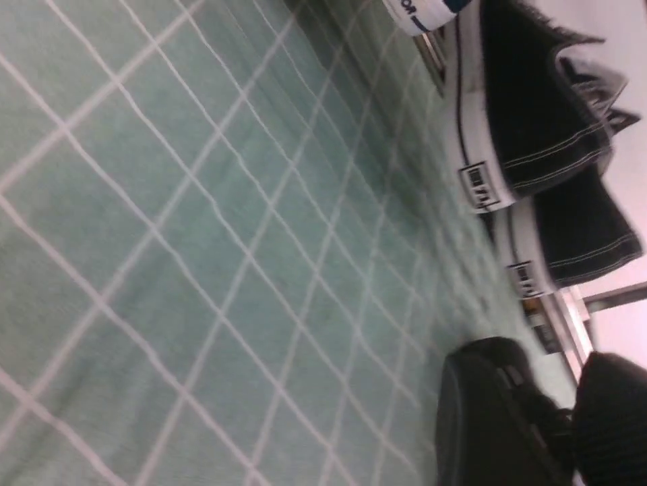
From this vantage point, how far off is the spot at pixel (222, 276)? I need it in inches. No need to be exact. 11 in
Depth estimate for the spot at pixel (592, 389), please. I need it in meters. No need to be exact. 0.11 m
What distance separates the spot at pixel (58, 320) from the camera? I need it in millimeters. 190 mm
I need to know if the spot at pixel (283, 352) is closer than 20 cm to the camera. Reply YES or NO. NO
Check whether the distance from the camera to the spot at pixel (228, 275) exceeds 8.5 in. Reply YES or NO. YES
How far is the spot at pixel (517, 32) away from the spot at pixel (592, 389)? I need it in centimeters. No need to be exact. 35 cm
